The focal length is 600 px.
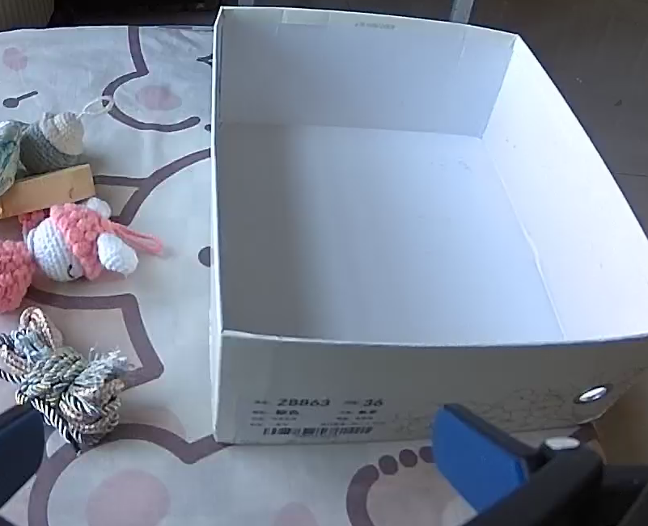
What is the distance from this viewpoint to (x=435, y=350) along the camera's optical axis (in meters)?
0.27

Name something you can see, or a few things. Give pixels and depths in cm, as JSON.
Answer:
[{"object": "barcode", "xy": [316, 431], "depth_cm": 33.3}]

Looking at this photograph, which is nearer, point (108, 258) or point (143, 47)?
point (108, 258)

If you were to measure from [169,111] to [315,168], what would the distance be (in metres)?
0.15

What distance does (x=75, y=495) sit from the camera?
30.6 cm

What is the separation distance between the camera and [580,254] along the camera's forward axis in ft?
1.36

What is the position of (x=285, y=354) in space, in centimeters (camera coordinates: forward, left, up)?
(26.7, 1.7, -4.1)

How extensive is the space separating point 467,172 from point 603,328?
20.9 cm

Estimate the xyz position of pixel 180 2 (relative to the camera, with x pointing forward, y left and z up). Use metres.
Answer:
(0.981, 0.245, 0.467)

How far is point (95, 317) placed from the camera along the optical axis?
0.38m

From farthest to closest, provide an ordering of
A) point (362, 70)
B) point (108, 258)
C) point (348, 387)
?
point (362, 70) → point (108, 258) → point (348, 387)

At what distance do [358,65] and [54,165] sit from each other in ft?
0.89

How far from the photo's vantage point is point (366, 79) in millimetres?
517

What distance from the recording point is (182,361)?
1.226ft

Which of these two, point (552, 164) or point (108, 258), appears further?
point (552, 164)

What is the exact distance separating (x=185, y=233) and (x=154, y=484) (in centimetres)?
19.5

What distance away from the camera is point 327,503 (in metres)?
0.33

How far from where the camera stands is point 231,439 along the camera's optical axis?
1.104ft
